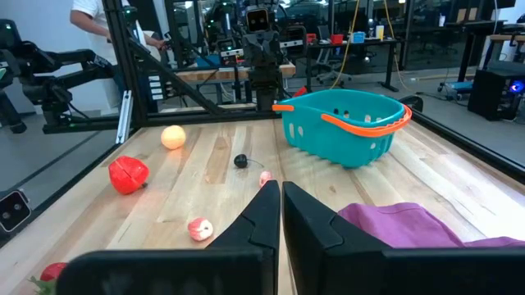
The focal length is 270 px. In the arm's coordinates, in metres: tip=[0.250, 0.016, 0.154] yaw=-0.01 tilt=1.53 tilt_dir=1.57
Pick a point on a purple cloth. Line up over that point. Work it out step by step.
Purple cloth: pixel (399, 224)
Where the gripper would land: below the image
Gap right in the image ≈ 0.141 m
Gap up in the image ≈ 0.163 m
Image right, in the arm's axes = (cos(yaw), sin(yaw)) = (cos(-0.01), sin(-0.01)) = (1.000, -0.010)
Image up, in the arm's axes = (-sin(yaw), cos(yaw)) = (0.010, 1.000)
Move = gap right · image right + gap up · image up = 0.141 · (1.000, -0.010) + 0.163 · (0.010, 1.000) = (0.143, 0.162) m
Target = tip + move = (0.250, 0.016) + (0.143, 0.162) = (0.393, 0.178) m
Distance to move = √(0.143² + 0.162²) = 0.216 m
Lined up to begin with (within 0.02 m)? 0.216 ≥ 0.02, so no
